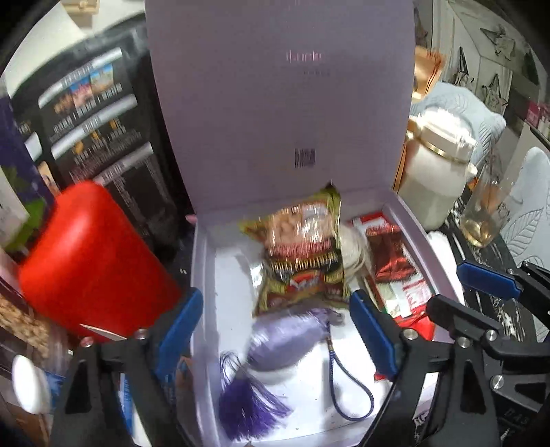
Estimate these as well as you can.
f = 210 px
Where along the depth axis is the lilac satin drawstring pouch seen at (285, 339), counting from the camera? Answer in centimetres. 12.3
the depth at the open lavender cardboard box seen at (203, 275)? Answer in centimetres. 18.3
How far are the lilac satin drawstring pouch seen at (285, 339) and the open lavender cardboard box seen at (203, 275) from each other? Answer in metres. 0.099
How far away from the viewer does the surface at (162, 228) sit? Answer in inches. 8.1
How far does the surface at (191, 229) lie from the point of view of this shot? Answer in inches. 9.8
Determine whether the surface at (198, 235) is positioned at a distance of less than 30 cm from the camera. yes
